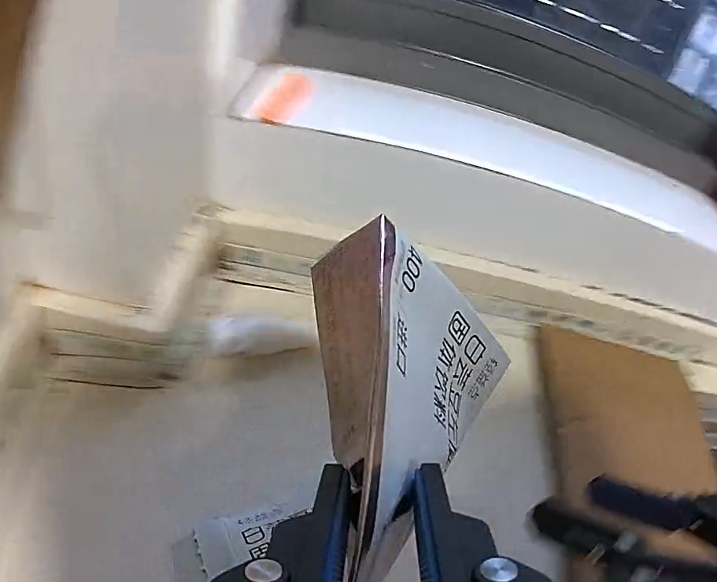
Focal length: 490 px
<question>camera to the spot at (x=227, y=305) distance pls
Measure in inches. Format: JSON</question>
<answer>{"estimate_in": 11.9}</answer>
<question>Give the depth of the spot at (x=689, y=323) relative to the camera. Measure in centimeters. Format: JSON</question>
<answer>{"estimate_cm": 35.6}</answer>
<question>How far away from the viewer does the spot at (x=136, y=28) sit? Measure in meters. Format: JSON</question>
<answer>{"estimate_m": 0.168}</answer>
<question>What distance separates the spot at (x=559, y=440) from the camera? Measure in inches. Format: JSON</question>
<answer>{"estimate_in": 10.8}</answer>
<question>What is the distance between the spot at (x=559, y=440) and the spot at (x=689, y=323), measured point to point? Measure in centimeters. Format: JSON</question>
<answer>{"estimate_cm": 19.7}</answer>
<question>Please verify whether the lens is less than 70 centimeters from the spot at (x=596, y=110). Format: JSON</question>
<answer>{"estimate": true}</answer>
